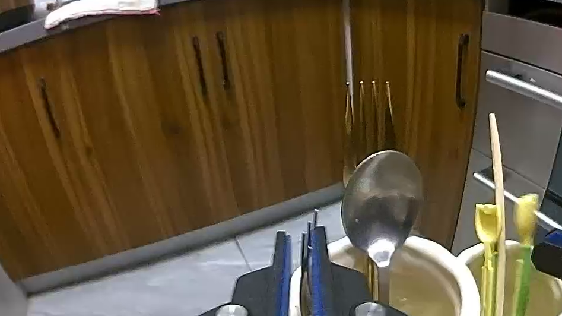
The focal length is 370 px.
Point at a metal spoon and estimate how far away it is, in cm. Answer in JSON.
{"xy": [383, 198], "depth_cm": 15.4}
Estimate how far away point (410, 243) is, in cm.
17.3
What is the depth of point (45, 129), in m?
0.753
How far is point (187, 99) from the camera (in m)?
0.906
